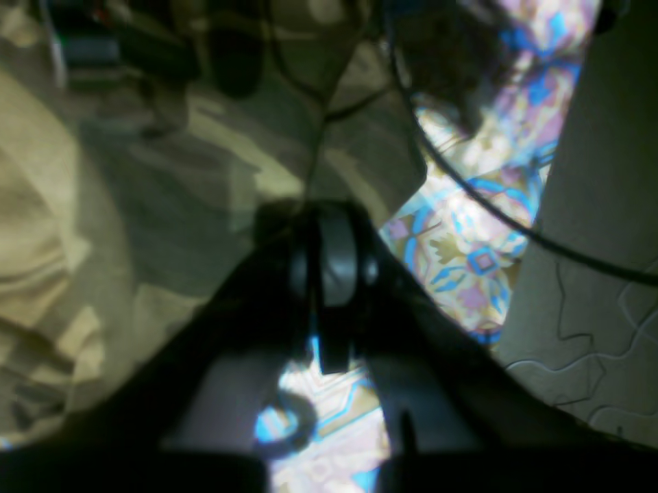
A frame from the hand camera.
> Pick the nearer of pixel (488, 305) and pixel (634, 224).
pixel (488, 305)
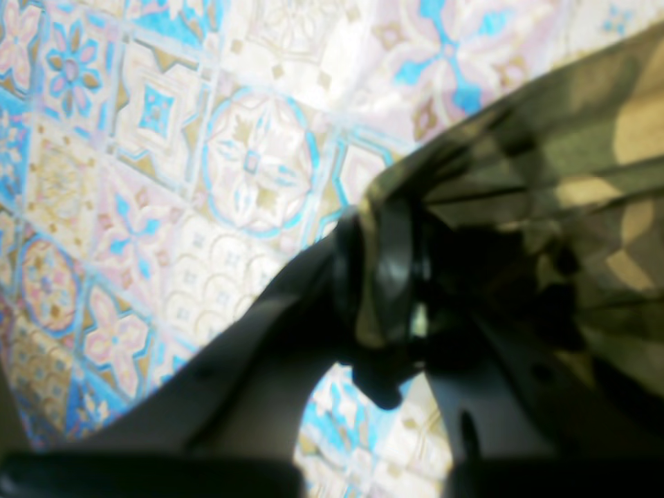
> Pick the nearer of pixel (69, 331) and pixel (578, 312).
pixel (578, 312)
